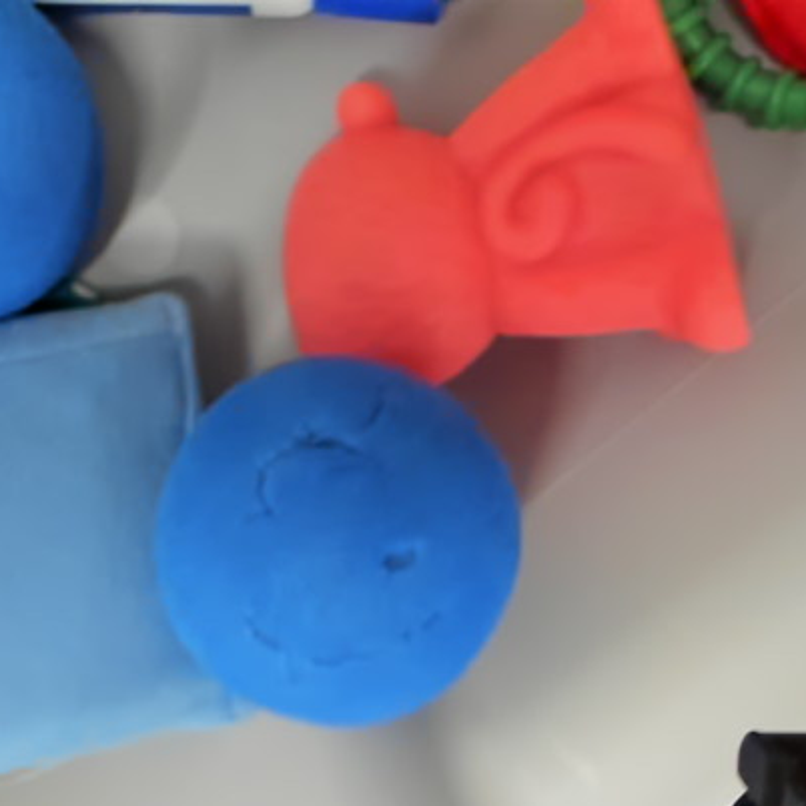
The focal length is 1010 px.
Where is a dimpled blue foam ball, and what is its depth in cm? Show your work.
Position in the image: (337, 526)
Edges: (260, 705), (413, 380)
Size in pixels = √((413 − 260)² + (705 − 380)²) = 359 px
Actual size ≈ 5.5 cm
Distance = focal length × actual size ÷ size in pixels = 1010 × 5.5 ÷ 359 = 15.5 cm
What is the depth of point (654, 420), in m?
0.197
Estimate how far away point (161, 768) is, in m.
0.202
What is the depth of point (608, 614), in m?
0.184
